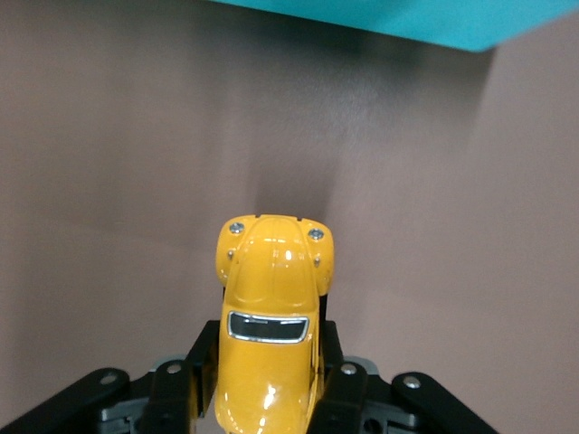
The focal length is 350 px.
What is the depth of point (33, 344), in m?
0.265
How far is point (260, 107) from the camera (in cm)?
23.0
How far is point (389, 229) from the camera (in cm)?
23.8
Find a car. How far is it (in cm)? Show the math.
Pixel: (275, 306)
Opposite edges: (219, 323), (321, 324)
Span in the image = sqrt((321 - 219)^2 + (324 - 323)^2) = 102 px
Actual span: about 4.0 cm
Depth = focal length * actual span / span in the image = 350 * 4.0 / 102 = 13.7 cm
